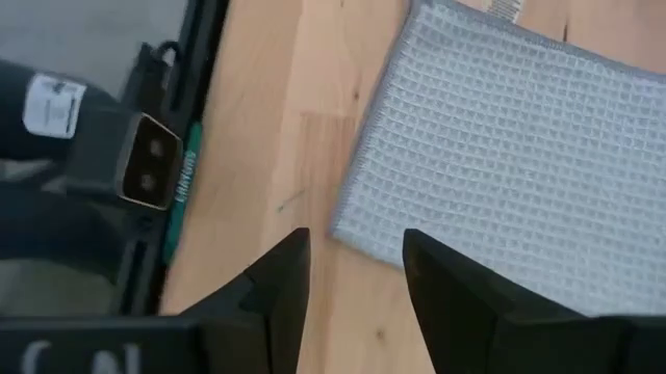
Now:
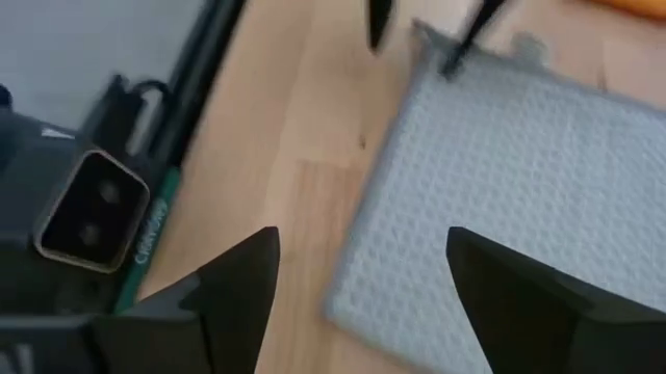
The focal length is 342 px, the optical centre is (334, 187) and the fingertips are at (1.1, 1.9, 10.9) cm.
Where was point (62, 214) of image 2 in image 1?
[130, 168]
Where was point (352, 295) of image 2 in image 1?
[351, 220]
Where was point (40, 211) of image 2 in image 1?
[116, 167]
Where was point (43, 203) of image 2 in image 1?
[116, 160]
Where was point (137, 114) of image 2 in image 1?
[162, 76]
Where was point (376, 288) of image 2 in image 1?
[370, 213]
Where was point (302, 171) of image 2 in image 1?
[306, 122]
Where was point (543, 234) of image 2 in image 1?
[500, 167]
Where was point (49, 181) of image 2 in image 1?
[117, 143]
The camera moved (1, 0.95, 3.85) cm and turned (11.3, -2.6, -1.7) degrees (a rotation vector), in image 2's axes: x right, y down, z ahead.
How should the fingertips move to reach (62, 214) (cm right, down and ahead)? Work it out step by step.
Same point in image 1: (130, 168)
Lens distortion: small
With the camera's turn undone = (130, 168) rotated by (-11.3, 2.6, 1.7) degrees = (149, 230)
Disparity in x = 149 - 62 = 87 px
Pixels from centre = 149 - 334 = -185 px
Depth = (focal length * move right - pixels from centre * move ahead) / disparity = (342 * 1 - (-185) * 3.85) / 87 = (342 - (-712.25)) / 87 = 1054.25 / 87 = 12.1 cm
Right of the camera = (x - centre x) * depth / focal length = (62 - 334) * 12.1 / 342 = -9.6 cm
Down from the camera = (y - centre y) * depth / focal length = (214 - 187) * 12.1 / 342 = 1.0 cm
From the fingertips = (right, down, depth) - fingertips = (-9.6, 1.0, 12.1) - (1.1, 1.9, 10.9) = (-10.7, -0.9, 1.2) cm
Would the fingertips close on that exact spot? no
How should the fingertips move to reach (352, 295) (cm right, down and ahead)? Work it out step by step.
Same point in image 1: (351, 220)
Lens distortion: small
With the camera's turn undone = (351, 220) rotated by (-11.3, 2.6, 1.7) degrees = (366, 291)
Disparity in x = 366 - 352 = 14 px
Pixels from centre = 366 - 334 = 32 px
Depth = (focal length * move right - pixels from centre * move ahead) / disparity = (342 * 1 - 32 * 3.85) / 14 = (342 - 123.2) / 14 = 218.8 / 14 = 15.6 cm
Right of the camera = (x - centre x) * depth / focal length = (352 - 334) * 15.6 / 342 = 0.8 cm
Down from the camera = (y - centre y) * depth / focal length = (295 - 187) * 15.6 / 342 = 4.9 cm
From the fingertips = (right, down, depth) - fingertips = (0.8, 4.9, 15.6) - (1.1, 1.9, 10.9) = (-0.3, 3.0, 4.7) cm
Would the fingertips close on that exact spot? no
